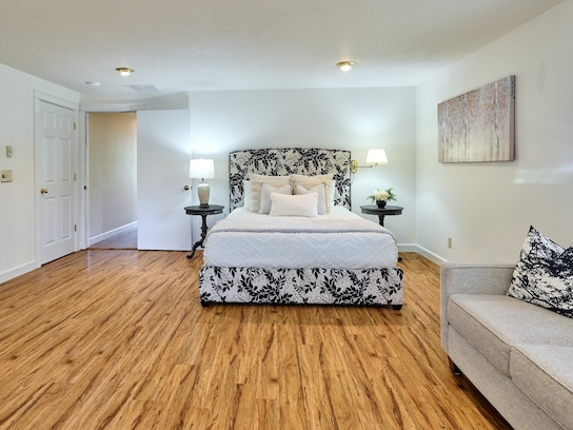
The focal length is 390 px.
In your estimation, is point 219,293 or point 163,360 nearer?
point 163,360

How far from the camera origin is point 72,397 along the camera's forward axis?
197 cm

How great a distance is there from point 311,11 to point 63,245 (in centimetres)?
451

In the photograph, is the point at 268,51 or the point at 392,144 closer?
the point at 268,51

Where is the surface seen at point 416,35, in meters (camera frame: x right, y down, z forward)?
(1.10, -1.52, 3.42)

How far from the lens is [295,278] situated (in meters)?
3.33

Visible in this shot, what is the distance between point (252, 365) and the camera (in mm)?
2353

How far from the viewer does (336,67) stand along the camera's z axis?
14.5 feet

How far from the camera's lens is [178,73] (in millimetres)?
4524

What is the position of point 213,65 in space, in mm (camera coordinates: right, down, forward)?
(-784, -1586, 4223)

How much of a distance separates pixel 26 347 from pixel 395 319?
8.71ft

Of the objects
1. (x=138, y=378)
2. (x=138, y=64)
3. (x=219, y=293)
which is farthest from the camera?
(x=138, y=64)

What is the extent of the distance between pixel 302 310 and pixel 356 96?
343 cm

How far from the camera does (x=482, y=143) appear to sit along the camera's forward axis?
3746mm

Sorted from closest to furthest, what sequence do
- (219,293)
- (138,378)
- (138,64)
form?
(138,378)
(219,293)
(138,64)

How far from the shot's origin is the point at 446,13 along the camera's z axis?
2927mm

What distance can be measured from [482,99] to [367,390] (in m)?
2.94

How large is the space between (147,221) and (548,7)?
16.6 feet

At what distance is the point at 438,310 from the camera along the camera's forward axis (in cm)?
333

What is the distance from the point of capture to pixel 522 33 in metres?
3.22

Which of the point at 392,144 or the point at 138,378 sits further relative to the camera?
the point at 392,144

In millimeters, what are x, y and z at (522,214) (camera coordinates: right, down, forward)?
(1885, -2, 3221)

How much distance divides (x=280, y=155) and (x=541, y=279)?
394 cm
